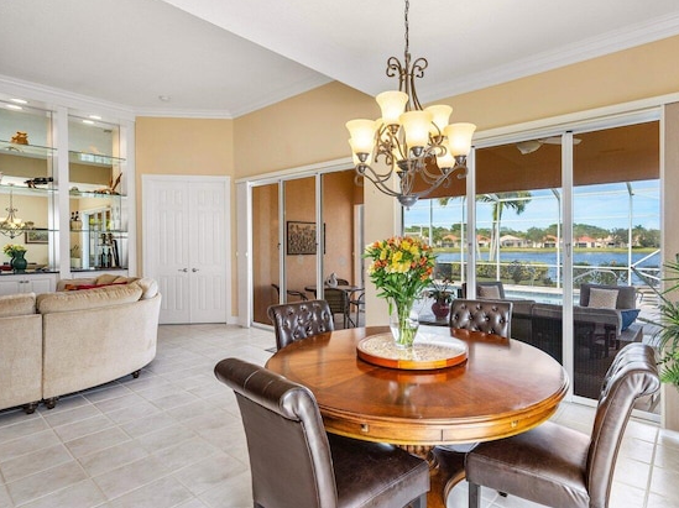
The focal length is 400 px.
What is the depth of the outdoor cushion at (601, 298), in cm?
336.0
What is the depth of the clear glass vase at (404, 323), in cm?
209.4
